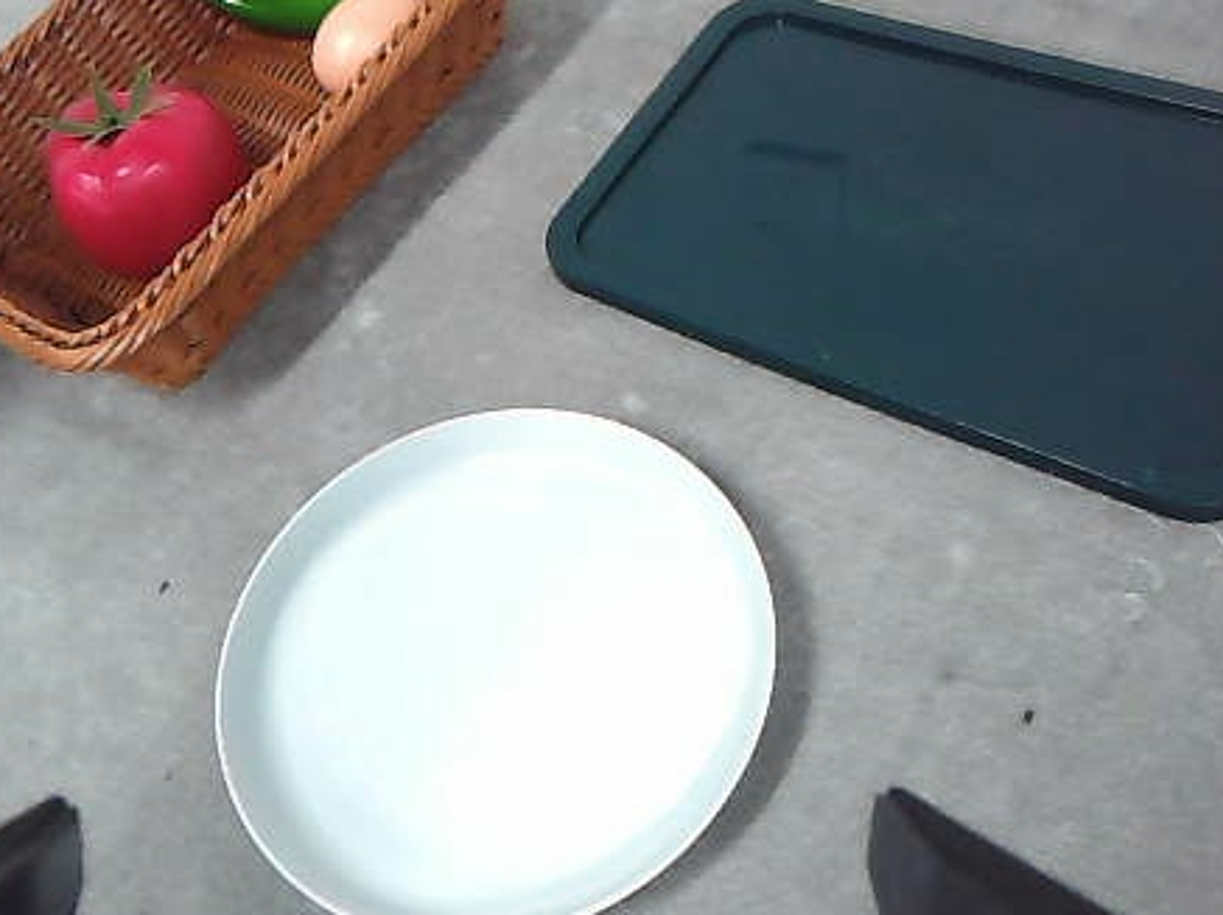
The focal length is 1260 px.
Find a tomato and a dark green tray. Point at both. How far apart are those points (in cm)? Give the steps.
Tomato: pixel (146, 158), depth ≈ 49.7 cm
Dark green tray: pixel (1073, 267), depth ≈ 43.0 cm
Difference across the image ≈ 33.6 cm
Depth difference = 49.7 - 43.0 = 6.7 cm
Straight-line distance = sqrt(difference across the image^2 + depth difference^2) = sqrt(33.6^2 + 6.7^2) = 34.3 cm
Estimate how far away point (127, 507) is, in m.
0.500
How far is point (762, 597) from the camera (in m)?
0.386
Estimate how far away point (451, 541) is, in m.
0.443
